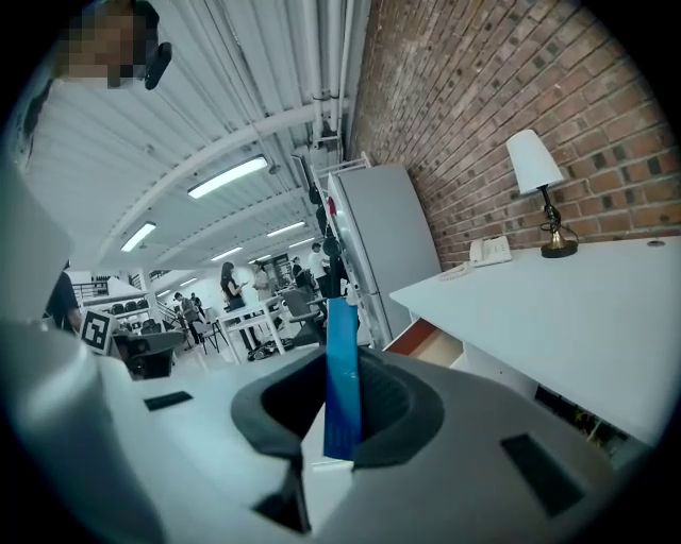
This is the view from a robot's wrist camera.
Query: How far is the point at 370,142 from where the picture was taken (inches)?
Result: 54.6
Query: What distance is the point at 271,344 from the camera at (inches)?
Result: 80.5
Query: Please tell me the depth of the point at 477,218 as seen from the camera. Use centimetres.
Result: 65.2
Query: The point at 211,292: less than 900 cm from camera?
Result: Yep
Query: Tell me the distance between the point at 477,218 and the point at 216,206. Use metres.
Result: 3.913
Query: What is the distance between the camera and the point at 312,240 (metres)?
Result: 4.048
